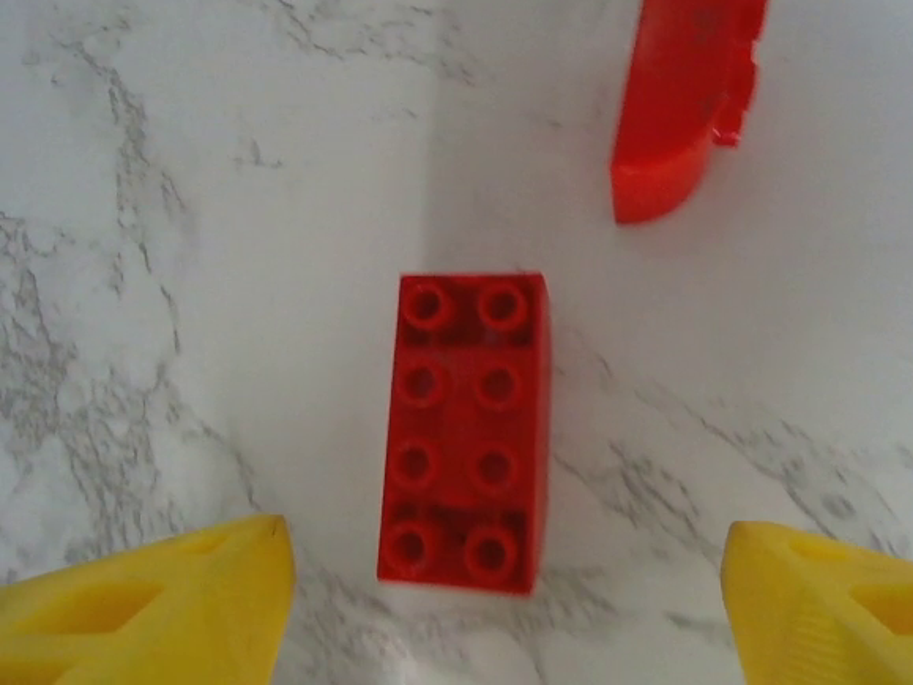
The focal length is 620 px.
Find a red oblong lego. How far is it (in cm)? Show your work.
Pixel: (470, 430)
Edges: (457, 586), (482, 274)
Size in the image = sqrt((482 - 457)**2 + (586 - 274)**2) = 313 px
Physical size ~ 6.2 cm
Distance = focal length * physical size / size in the image = 620 * 6.2 / 313 = 12.3 cm
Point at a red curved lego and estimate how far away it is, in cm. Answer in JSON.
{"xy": [686, 86], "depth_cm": 11.7}
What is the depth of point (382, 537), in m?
0.124
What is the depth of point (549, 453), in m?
0.139
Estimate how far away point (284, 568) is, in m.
0.092
